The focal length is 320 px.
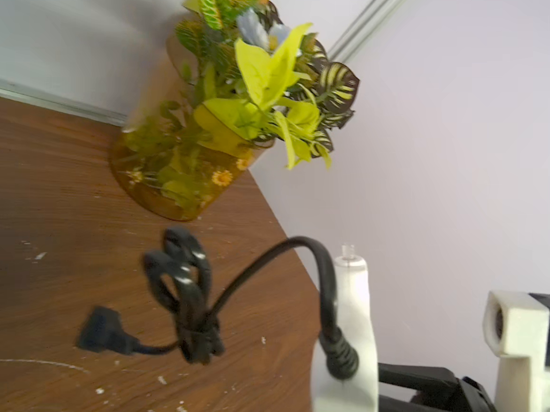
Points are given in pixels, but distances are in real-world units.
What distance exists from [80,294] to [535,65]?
0.68 meters

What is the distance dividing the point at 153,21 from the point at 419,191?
0.48m

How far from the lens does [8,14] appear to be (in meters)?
0.38

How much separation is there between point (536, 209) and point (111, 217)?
61.4 cm

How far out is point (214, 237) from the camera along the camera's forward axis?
502 mm

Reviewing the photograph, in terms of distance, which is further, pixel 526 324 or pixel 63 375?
pixel 63 375

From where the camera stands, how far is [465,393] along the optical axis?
0.601ft

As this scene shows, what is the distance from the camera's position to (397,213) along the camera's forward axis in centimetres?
60.0

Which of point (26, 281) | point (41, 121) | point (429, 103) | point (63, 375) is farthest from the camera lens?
point (429, 103)

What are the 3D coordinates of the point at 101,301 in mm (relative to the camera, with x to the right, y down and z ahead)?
(-170, 91, 327)

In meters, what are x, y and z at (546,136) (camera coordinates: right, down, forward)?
(0.423, -0.101, 0.477)

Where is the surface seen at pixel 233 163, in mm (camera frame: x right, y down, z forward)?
(-51, -47, 428)

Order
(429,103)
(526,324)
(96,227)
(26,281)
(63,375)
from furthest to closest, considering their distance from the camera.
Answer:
1. (429,103)
2. (96,227)
3. (26,281)
4. (63,375)
5. (526,324)

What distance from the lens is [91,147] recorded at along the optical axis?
0.44 metres

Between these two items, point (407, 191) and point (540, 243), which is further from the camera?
point (407, 191)

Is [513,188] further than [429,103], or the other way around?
[429,103]

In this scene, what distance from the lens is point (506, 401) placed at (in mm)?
164

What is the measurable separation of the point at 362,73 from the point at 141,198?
46.9 cm

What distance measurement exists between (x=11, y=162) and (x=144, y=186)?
0.13 meters

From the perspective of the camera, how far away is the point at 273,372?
42.2cm

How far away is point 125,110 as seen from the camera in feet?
1.72

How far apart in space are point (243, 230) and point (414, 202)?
0.32m

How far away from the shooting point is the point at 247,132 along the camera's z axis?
1.269 feet
